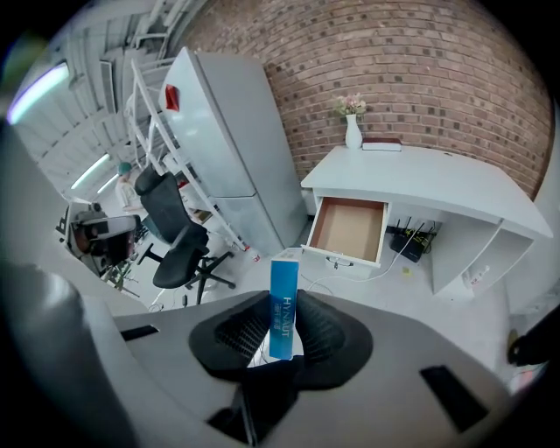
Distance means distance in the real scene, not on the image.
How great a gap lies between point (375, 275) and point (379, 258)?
2.020 ft

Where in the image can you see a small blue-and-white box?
[284, 278]

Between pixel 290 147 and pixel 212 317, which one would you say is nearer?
pixel 212 317

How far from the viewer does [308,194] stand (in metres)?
1.323

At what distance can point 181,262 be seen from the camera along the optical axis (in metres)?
0.862

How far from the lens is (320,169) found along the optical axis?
61.2cm

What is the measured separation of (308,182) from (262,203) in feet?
1.300

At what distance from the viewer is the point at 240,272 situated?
1.279 meters

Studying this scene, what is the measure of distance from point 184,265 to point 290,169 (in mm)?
1142

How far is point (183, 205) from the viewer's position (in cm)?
95.8

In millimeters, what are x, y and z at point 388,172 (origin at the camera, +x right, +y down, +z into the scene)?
(443, -216, 443)

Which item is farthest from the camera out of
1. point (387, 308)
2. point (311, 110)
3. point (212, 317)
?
point (311, 110)

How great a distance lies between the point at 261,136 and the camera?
741 millimetres

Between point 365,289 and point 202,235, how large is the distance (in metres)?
1.359

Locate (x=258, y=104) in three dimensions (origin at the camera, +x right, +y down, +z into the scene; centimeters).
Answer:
(-15.1, -76.5, 66.6)

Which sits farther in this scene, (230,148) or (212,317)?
(230,148)

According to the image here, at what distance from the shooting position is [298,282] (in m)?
1.036

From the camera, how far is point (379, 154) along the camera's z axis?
585 millimetres
